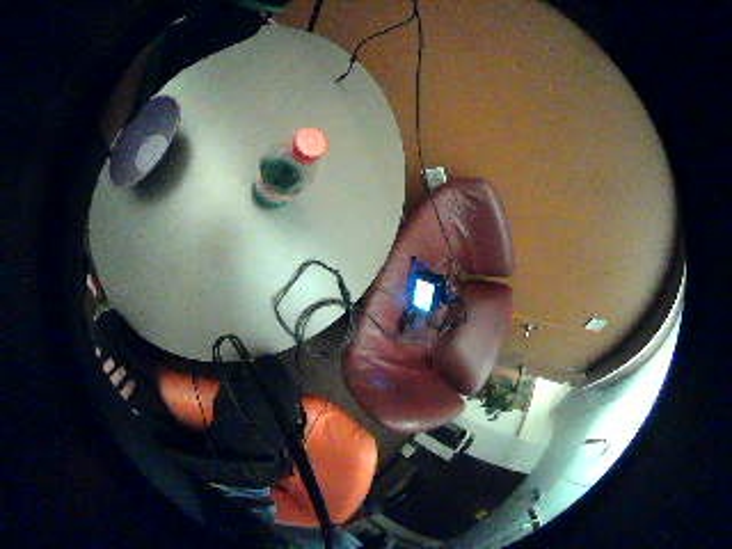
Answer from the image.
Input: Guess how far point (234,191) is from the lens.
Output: 10.1 inches
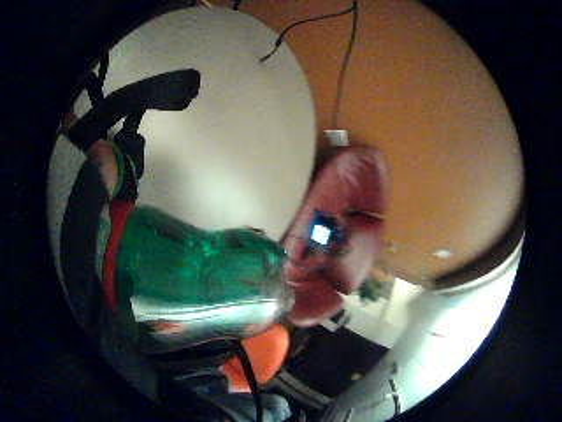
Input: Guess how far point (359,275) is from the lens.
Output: 26.2 inches
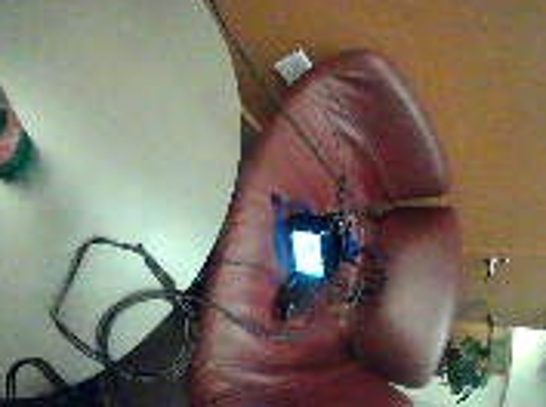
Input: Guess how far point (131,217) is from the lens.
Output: 12.0 inches
